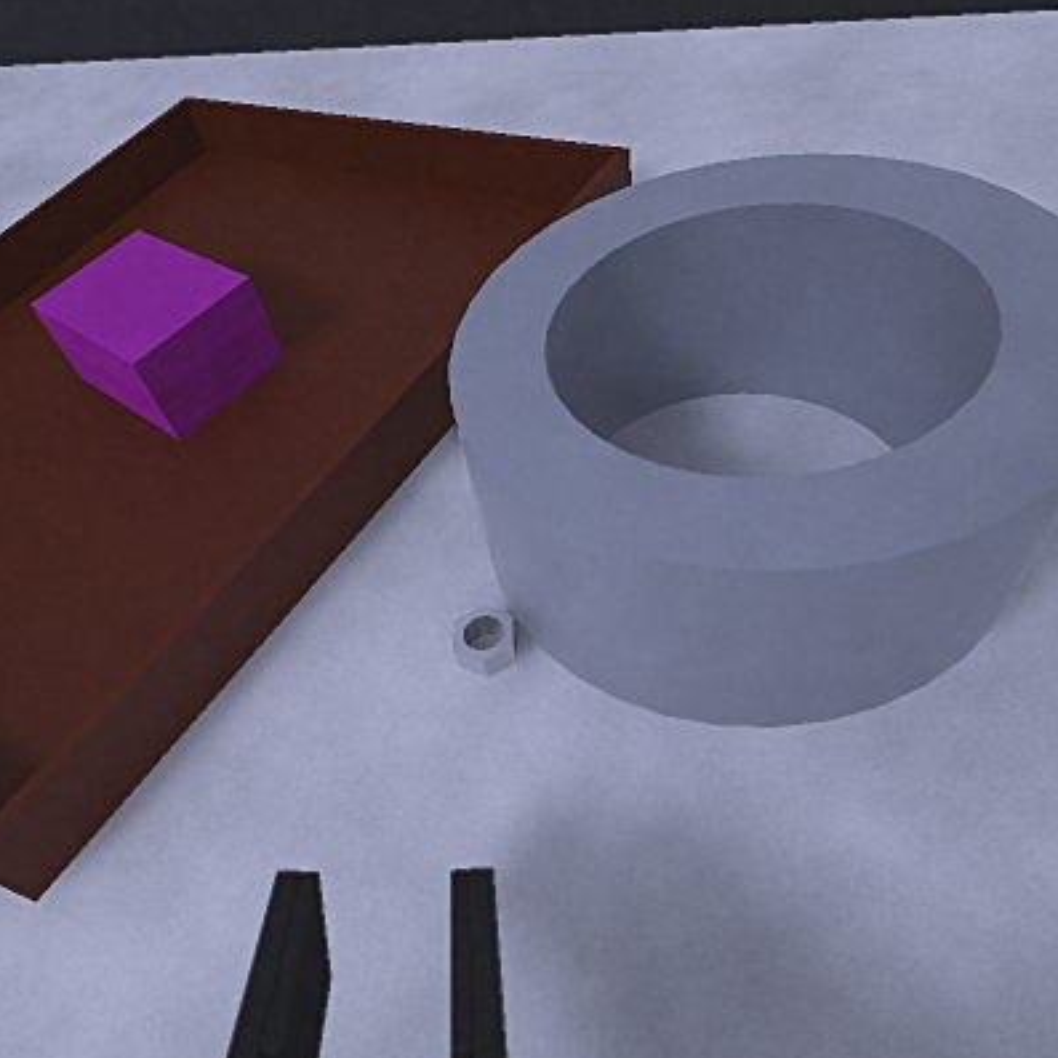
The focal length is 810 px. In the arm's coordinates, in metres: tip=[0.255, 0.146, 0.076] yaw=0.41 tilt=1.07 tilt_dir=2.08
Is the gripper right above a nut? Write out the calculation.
Nut: pixel (481, 627)
Where the gripper would land if it went straight down: (440, 976)
Offset right in the image ≈ 0.010 m
Offset up in the image ≈ 0.071 m
Image right, in the arm's axes = (cos(yaw), sin(yaw)) = (cos(0.41), sin(0.41)) = (0.917, 0.399)
Image up, in the arm's axes = (-sin(yaw), cos(yaw)) = (-0.399, 0.917)
Move = offset right · image right + offset up · image up = 0.010 · (0.917, 0.399) + 0.071 · (-0.399, 0.917) = (-0.019, 0.069) m
New position = tip + move = (0.255, 0.146) + (-0.019, 0.069) = (0.236, 0.215) m
Distance to move = √((-0.019)² + 0.069²) = 0.072 m
Lined up (within 0.02 m)? 0.072 ≥ 0.02, so no
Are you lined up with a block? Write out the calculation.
Block: pixel (161, 331)
Where the gripper would land if it went straight down: (440, 976)
Offset right in the image ≈ -0.070 m
Offset up in the image ≈ 0.163 m
Image right, in the arm's axes = (cos(yaw), sin(yaw)) = (cos(0.41), sin(0.41)) = (0.917, 0.399)
Image up, in the arm's axes = (-sin(yaw), cos(yaw)) = (-0.399, 0.917)
Move = offset right · image right + offset up · image up = -0.070 · (0.917, 0.399) + 0.163 · (-0.399, 0.917) = (-0.129, 0.122) m
New position = tip + move = (0.255, 0.146) + (-0.129, 0.122) = (0.126, 0.268) m
Distance to move = √((-0.129)² + 0.122²) = 0.178 m
Lined up (within 0.02 m)? 0.178 ≥ 0.02, so no
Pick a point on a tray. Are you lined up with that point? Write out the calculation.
Tray: pixel (73, 515)
Where the gripper would land if it went straight down: (440, 976)
Offset right in the image ≈ -0.104 m
Offset up in the image ≈ 0.128 m
Image right, in the arm's axes = (cos(yaw), sin(yaw)) = (cos(0.41), sin(0.41)) = (0.917, 0.399)
Image up, in the arm's axes = (-sin(yaw), cos(yaw)) = (-0.399, 0.917)
Move = offset right · image right + offset up · image up = -0.104 · (0.917, 0.399) + 0.128 · (-0.399, 0.917) = (-0.146, 0.076) m
New position = tip + move = (0.255, 0.146) + (-0.146, 0.076) = (0.109, 0.222) m
Distance to move = √((-0.146)² + 0.076²) = 0.165 m
Lined up (within 0.02 m)? 0.165 ≥ 0.02, so no
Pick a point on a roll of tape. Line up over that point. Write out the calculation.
Roll of tape: pixel (816, 323)
Where the gripper would land if it went straight down: (440, 976)
Offset right in the image ≈ 0.092 m
Offset up in the image ≈ 0.128 m
Image right, in the arm's axes = (cos(yaw), sin(yaw)) = (cos(0.41), sin(0.41)) = (0.917, 0.399)
Image up, in the arm's axes = (-sin(yaw), cos(yaw)) = (-0.399, 0.917)
Move = offset right · image right + offset up · image up = 0.092 · (0.917, 0.399) + 0.128 · (-0.399, 0.917) = (0.033, 0.154) m
New position = tip + move = (0.255, 0.146) + (0.033, 0.154) = (0.288, 0.300) m
Distance to move = √(0.033² + 0.154²) = 0.157 m
Lined up before the move (within 0.02 m)? 0.157 ≥ 0.02, so no
